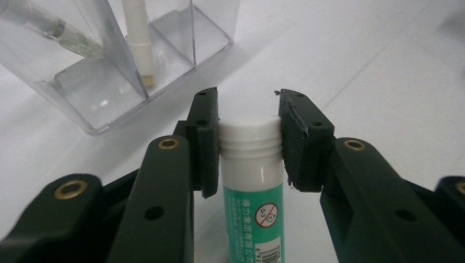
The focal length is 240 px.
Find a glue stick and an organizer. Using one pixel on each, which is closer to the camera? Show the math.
Glue stick: pixel (252, 185), depth ≈ 9.8 cm
Organizer: pixel (165, 66), depth ≈ 16.9 cm
Comparison: 9.8 < 16.9
Closer to the camera: glue stick
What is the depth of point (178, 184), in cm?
6.2
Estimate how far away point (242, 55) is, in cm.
18.6
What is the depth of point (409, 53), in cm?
20.6
